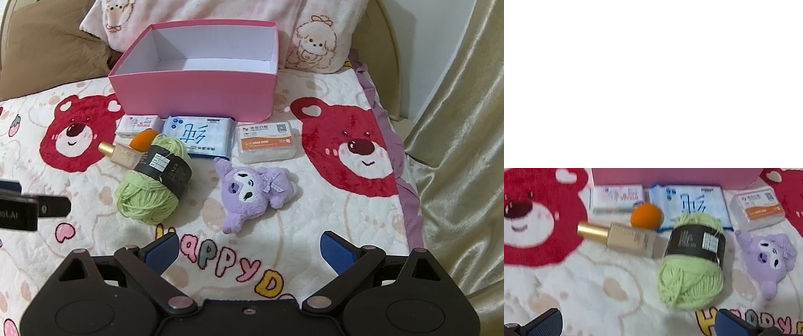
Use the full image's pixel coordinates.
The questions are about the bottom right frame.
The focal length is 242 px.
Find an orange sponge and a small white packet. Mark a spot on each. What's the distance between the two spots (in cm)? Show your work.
Orange sponge: at (647, 215), depth ≈ 32.5 cm
Small white packet: at (618, 198), depth ≈ 35.3 cm
Difference across the image ≈ 5.2 cm
Depth difference = 35.3 - 32.5 = 2.8 cm
Straight-line distance = √(difference across the image² + depth difference²) = √(5.2² + 2.8²) = 5.9 cm
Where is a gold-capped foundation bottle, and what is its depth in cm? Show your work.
Position in the image: (624, 238)
Edges: (577, 227), (653, 245)
Size in pixels = √((653 - 577)² + (245 - 227)²) = 78 px
True size ≈ 10.6 cm
Distance from the camera = focal length · true size / size in pixels = 242 · 10.6 / 78 = 32.9 cm
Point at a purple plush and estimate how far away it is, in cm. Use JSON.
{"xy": [768, 258], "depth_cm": 30.6}
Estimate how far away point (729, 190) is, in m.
0.399
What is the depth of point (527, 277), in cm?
29.7
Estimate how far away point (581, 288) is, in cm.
29.9
